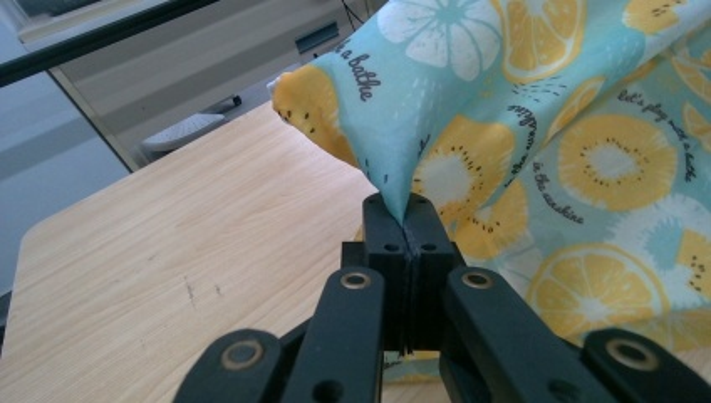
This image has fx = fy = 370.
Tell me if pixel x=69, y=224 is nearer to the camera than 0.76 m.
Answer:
yes
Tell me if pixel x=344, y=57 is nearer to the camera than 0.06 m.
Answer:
no
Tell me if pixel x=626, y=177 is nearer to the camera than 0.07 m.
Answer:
no
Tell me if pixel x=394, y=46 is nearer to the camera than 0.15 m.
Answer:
yes
